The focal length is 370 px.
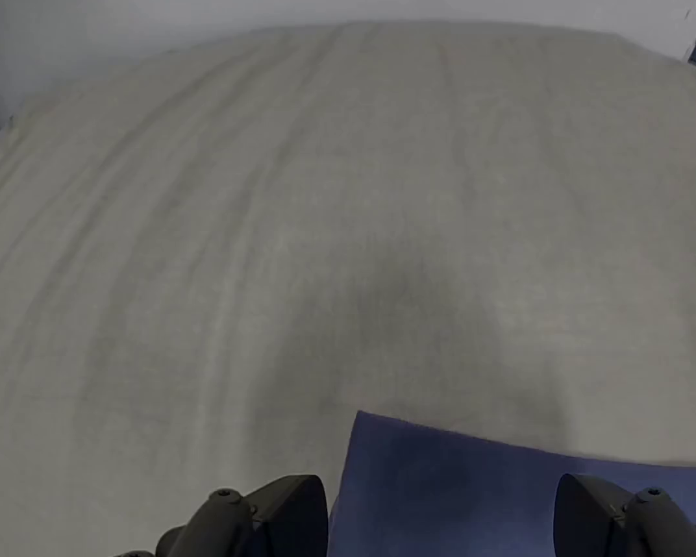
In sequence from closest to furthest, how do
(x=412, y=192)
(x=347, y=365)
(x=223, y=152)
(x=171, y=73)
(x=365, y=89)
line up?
(x=347, y=365) < (x=412, y=192) < (x=223, y=152) < (x=365, y=89) < (x=171, y=73)

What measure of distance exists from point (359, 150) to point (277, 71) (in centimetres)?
21.9

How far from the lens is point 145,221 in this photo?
240 mm

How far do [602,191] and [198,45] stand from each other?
68.2 cm

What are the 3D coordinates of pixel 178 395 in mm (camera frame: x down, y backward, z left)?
(52, -159, 82)

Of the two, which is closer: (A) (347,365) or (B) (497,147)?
(A) (347,365)

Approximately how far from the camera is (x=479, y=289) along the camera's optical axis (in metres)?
0.171

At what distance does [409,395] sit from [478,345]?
0.039 meters

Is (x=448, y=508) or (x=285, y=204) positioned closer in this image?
(x=448, y=508)

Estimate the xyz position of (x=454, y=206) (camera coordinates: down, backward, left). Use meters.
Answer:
(-0.043, -0.208, -0.061)

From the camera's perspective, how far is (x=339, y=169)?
0.796 feet

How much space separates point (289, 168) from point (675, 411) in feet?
0.891

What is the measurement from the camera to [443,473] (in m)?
0.122

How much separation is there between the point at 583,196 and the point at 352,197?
0.151 metres

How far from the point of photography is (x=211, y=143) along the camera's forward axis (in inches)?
11.44

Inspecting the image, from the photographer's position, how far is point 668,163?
0.226 m

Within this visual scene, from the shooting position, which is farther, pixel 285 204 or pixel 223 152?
pixel 223 152

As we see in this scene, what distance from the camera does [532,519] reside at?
10.5 centimetres

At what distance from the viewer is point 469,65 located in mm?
353

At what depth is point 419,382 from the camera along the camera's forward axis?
0.147m

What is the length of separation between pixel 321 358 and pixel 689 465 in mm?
179

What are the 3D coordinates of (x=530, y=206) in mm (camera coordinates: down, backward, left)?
(-47, -203, -109)

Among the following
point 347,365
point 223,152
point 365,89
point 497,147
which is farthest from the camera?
point 365,89
